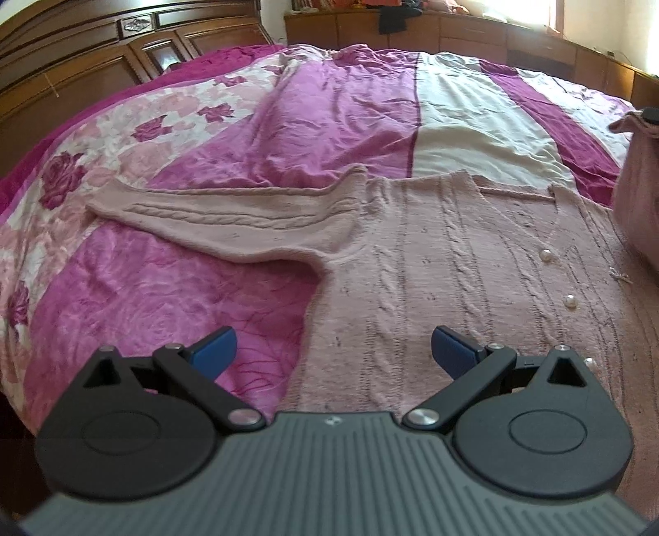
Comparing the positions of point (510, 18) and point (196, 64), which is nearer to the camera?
point (196, 64)

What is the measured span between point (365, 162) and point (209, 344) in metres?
0.40

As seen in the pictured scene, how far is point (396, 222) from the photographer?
339mm

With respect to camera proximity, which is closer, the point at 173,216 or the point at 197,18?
the point at 173,216

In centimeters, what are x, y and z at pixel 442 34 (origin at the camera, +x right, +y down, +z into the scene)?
(80.2, -162.3, 173.3)

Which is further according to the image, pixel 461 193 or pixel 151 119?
pixel 151 119

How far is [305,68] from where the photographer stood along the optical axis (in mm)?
857

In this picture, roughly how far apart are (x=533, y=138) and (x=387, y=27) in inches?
75.67

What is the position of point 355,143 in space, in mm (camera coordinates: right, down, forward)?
(35, -182, 482)

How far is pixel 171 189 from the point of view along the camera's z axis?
0.42m

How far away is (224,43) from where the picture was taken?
45.46 inches

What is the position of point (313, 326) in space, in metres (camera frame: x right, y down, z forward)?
(-0.016, 0.054, 0.224)

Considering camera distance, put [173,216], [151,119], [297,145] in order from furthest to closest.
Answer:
[151,119]
[297,145]
[173,216]

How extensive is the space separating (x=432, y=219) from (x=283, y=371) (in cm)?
23.4

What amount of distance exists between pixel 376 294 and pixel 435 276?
59 millimetres

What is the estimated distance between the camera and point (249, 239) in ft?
1.06

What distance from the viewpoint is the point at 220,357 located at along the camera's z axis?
0.374ft

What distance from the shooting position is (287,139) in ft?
1.58

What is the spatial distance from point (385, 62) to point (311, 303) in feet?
4.09

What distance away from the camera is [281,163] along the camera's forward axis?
43.2 centimetres

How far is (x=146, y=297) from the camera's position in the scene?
0.859 feet

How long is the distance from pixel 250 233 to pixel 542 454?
12.88 inches

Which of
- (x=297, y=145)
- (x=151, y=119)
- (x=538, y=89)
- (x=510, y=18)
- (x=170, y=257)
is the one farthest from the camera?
(x=510, y=18)
